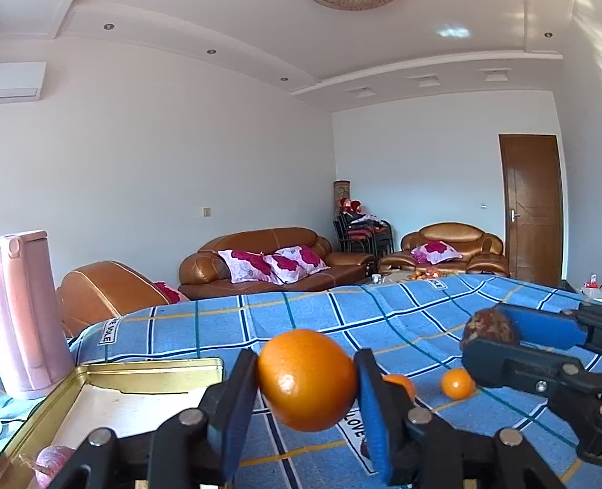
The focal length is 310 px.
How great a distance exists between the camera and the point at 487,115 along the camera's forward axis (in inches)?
139.61

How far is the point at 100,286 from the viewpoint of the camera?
46.02 inches

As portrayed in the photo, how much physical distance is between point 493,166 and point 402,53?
193.9 cm

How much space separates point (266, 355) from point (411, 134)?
15.466 ft

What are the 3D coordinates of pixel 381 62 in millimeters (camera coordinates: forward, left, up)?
(3317, -981, 2307)

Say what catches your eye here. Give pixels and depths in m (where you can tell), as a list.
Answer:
- gold tray (152, 370): 0.310 m
- pink kettle (25, 313)
- large orange (307, 380): 0.093 m
- blue checked tablecloth (416, 308): 0.523 m
- reddish purple fruit (53, 460)

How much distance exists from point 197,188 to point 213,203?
0.248 m

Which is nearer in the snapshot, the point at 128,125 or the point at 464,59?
the point at 128,125

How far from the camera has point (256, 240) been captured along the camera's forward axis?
320.5cm

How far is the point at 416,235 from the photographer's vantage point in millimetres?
3889

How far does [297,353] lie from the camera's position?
100 mm

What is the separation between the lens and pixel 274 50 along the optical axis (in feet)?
9.669

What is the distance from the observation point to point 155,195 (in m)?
2.564

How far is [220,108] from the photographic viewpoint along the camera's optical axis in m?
3.115

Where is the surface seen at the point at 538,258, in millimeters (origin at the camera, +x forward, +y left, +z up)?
(3352, -3255, -98)

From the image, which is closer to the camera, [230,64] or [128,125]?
[128,125]

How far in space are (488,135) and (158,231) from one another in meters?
4.240

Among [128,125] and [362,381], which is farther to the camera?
[128,125]
